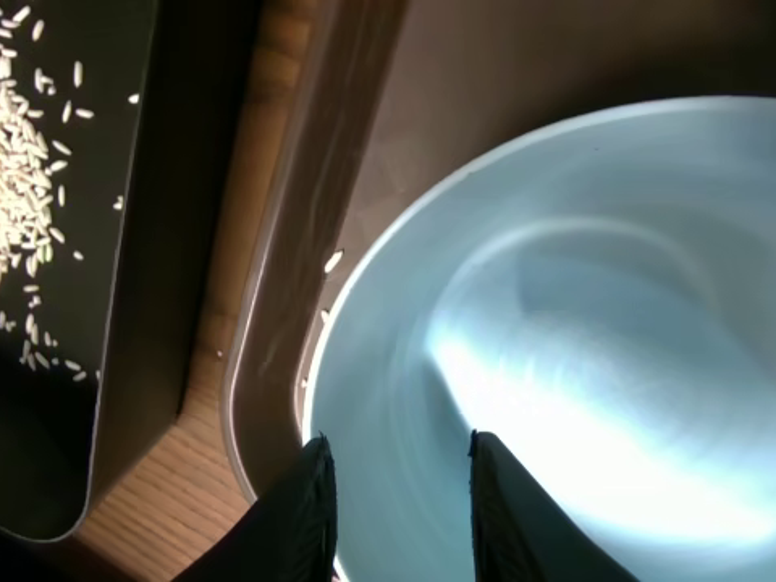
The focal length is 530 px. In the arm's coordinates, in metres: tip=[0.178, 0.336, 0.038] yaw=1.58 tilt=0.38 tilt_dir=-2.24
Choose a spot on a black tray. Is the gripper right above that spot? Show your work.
Black tray: at (16, 438)
Where the gripper would land: (443, 391)
Offset right in the image: about -0.138 m
Offset up in the image: about -0.029 m
Image right, in the arm's axes = (cos(yaw), sin(yaw)) = (cos(1.58), sin(1.58)) = (-0.009, 1.000)
Image up, in the arm's axes = (-sin(yaw), cos(yaw)) = (-1.000, -0.009)
Move = offset right * image right + offset up * image up = -0.138 * (-0.009, 1.000) + (-0.029) * (-1.000, -0.009) = (0.030, -0.138) m
Target = tip + move = (0.178, 0.336) + (0.030, -0.138) = (0.208, 0.198) m
Distance to move = sqrt(0.030^2 + (-0.138)^2) = 0.141 m
Lined up (within 0.02 m)? 0.141 >= 0.02, so no
